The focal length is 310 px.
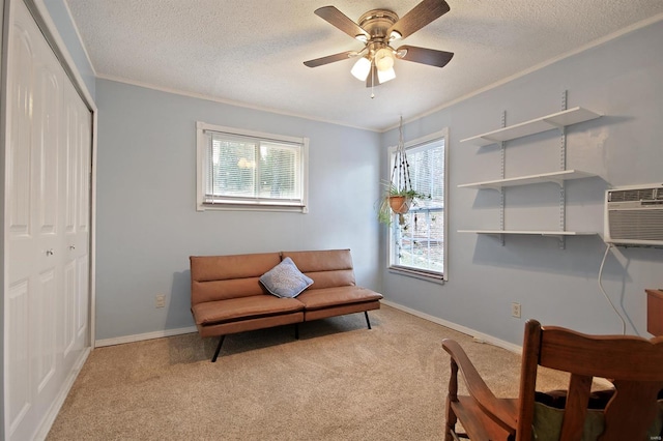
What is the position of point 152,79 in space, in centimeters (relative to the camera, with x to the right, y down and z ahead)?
(-170, -135, 297)

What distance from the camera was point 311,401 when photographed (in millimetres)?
2008

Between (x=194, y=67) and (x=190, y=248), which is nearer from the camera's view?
(x=194, y=67)

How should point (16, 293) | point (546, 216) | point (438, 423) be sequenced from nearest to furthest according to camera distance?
point (16, 293) < point (438, 423) < point (546, 216)

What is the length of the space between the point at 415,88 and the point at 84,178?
309cm

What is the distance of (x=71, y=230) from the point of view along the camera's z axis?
7.25 feet

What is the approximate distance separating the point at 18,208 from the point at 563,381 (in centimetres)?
342

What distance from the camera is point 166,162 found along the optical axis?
316 centimetres

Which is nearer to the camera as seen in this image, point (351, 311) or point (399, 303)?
point (351, 311)

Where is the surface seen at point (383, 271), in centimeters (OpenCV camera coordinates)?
(75, 73, 443)

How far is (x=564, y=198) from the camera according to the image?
2.49m

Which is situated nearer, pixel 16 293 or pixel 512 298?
pixel 16 293

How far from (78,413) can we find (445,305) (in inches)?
128

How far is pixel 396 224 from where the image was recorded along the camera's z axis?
4301 mm

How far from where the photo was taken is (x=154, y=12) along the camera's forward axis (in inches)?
80.4

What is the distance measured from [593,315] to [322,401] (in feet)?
6.85

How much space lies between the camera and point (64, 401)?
197 cm

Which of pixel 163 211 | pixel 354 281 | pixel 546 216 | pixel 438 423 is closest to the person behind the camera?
pixel 438 423

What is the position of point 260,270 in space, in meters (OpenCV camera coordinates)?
(-0.76, 0.54, 3.32)

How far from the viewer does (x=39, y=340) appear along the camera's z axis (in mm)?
1647

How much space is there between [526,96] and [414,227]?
186 centimetres

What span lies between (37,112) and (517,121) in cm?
342

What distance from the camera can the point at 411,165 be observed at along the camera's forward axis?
4.07 m
